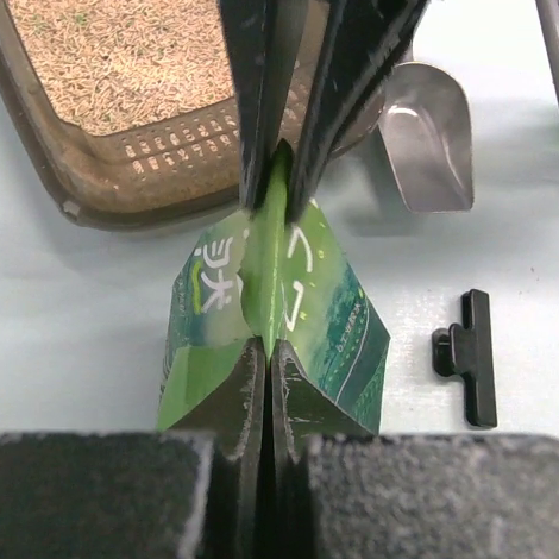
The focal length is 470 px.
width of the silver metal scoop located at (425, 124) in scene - 7.3cm
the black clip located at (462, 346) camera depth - 33.3cm
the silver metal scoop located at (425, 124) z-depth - 40.9cm
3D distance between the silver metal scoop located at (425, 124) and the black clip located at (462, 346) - 20.2cm
